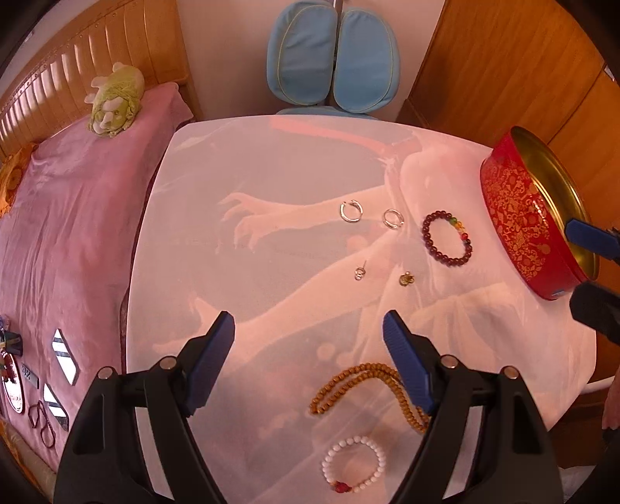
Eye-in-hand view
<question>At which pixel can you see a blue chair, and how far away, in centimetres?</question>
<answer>(333, 58), 56.6 centimeters</answer>
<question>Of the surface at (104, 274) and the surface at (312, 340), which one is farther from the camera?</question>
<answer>surface at (104, 274)</answer>
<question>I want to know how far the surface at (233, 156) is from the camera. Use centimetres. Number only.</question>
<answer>23.7</answer>
